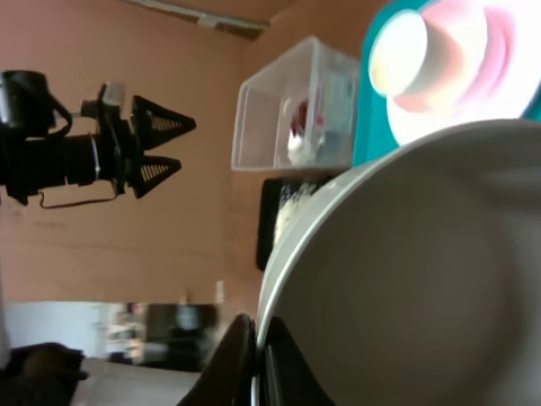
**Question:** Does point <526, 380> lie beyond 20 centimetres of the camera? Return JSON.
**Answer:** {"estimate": false}

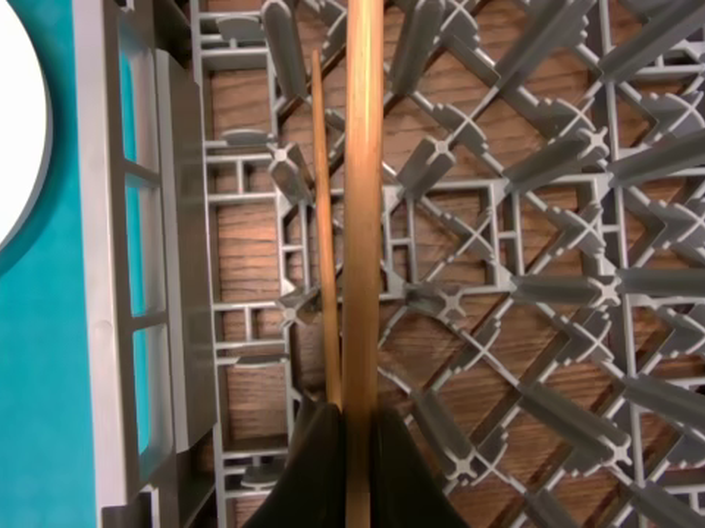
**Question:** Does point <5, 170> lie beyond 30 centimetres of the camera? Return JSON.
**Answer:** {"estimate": false}

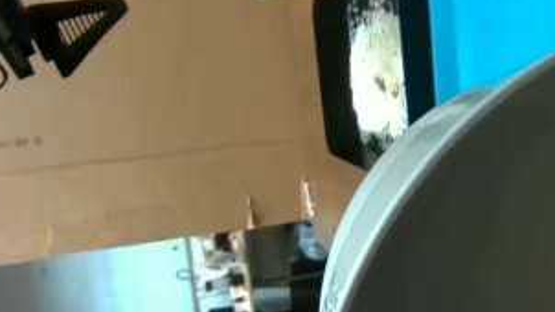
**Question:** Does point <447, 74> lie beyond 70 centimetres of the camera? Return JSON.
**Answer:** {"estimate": false}

